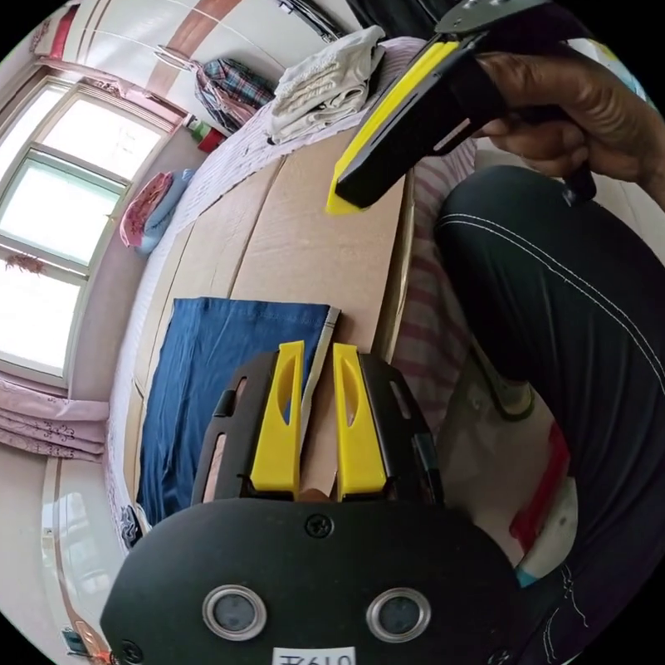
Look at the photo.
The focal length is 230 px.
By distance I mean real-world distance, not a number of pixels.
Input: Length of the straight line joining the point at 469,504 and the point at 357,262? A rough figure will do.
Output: I get 40in.
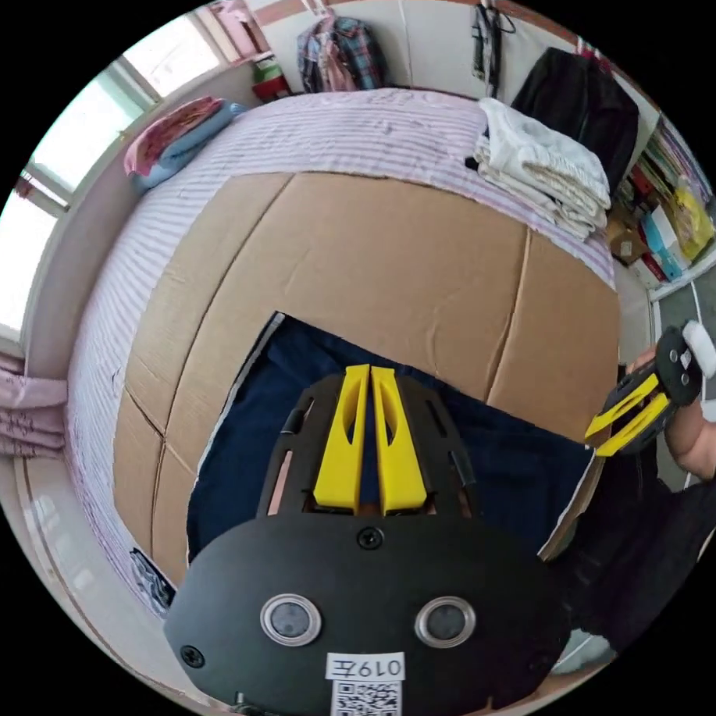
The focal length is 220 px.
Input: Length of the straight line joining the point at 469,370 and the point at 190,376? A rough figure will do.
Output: I get 28in.
